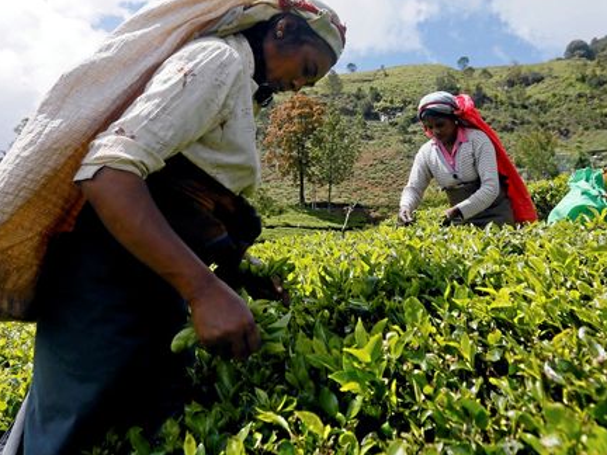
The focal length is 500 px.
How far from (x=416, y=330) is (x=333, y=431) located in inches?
15.4

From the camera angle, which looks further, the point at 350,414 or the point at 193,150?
the point at 193,150

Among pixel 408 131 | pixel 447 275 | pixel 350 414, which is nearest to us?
pixel 350 414

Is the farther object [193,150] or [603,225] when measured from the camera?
[603,225]

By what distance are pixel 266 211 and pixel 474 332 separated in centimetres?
2989

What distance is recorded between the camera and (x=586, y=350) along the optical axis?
1.16m

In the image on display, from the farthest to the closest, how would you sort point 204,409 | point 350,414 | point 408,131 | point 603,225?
point 408,131
point 603,225
point 204,409
point 350,414

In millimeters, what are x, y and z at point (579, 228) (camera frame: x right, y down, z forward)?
(1419, 3, 2446)

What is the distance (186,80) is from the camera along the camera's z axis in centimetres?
142

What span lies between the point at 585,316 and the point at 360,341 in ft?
2.01

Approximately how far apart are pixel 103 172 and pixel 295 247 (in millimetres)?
2859

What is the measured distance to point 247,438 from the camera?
133cm

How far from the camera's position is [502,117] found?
61.9 m

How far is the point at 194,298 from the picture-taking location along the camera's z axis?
1.36 m

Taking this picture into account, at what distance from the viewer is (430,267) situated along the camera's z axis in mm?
2066

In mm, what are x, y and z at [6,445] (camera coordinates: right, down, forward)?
(-991, 731, 1769)

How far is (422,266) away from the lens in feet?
6.85

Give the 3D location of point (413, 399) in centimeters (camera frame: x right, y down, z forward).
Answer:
(29, 44, 127)

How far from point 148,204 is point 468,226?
2.63 metres

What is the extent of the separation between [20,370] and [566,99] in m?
75.8

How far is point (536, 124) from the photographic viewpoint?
60.3 metres

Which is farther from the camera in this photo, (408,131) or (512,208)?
(408,131)

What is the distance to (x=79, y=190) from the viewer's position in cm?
159
